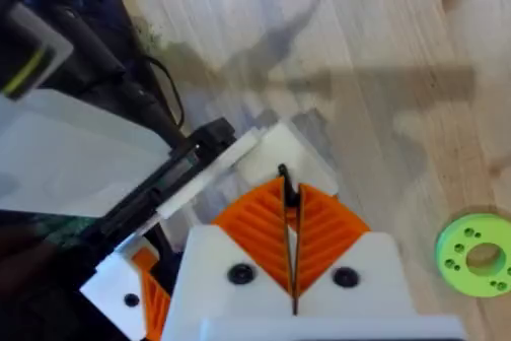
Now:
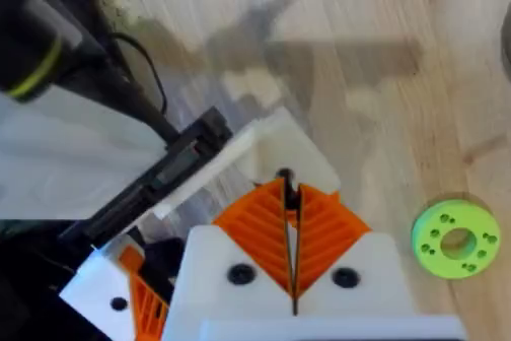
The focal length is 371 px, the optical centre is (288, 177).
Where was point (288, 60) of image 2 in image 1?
[306, 77]
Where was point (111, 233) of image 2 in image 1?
[125, 233]
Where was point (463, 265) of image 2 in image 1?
[492, 283]
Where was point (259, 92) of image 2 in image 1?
[278, 109]
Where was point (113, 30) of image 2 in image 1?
[145, 53]
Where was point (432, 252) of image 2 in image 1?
[457, 268]
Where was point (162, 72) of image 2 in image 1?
[190, 92]
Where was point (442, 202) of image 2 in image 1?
[467, 216]
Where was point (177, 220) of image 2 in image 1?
hidden
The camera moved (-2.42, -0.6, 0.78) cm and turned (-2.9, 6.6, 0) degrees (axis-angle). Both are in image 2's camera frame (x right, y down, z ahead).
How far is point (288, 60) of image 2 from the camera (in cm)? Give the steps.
Match in image 1: (306, 77)
Lens distortion: small
Corrected for the turn = (306, 77) rotated by (2.9, -6.6, 0) degrees = (263, 56)
Shift in x = 263 − 288 = -25 px
Pixels from centre = 263 − 288 = -25 px
Depth = (focal length × move right − pixels from centre × move ahead) ÷ shift = (371 × (-2.42) − (-25) × 0.78) ÷ (-25) = (-897.82 − (-19.5)) ÷ (-25) = -878.32 ÷ (-25) = 35.1 cm
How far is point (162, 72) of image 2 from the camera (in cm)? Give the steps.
Match in image 1: (190, 92)
Lens distortion: small
Corrected for the turn = (190, 92) rotated by (2.9, -6.6, 0) degrees = (141, 68)
Shift in x = 141 − 162 = -21 px
Pixels from centre = 141 − 288 = -147 px
Depth = (focal length × move right − pixels from centre × move ahead) ÷ shift = (371 × (-2.42) − (-147) × 0.78) ÷ (-21) = (-897.82 − (-114.66)) ÷ (-21) = -783.16 ÷ (-21) = 37.3 cm
